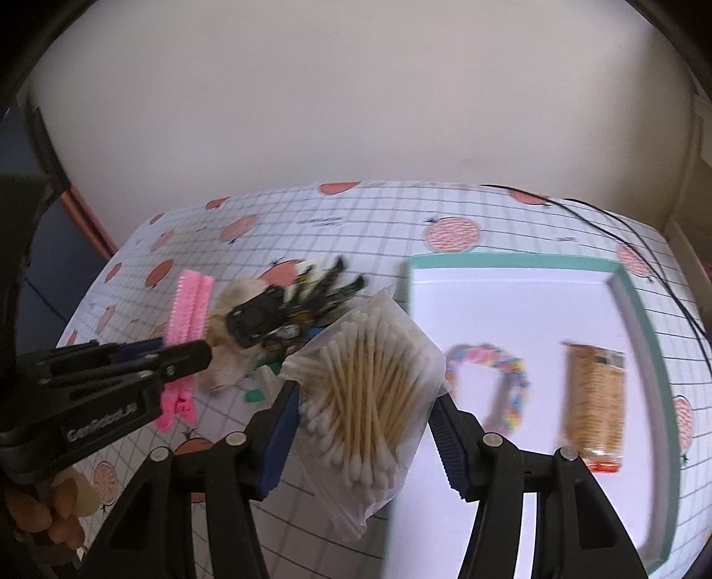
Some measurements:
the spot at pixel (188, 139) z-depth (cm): 46
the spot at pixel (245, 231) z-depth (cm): 38
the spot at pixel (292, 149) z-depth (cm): 45
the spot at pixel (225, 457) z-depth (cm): 7
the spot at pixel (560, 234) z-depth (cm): 26
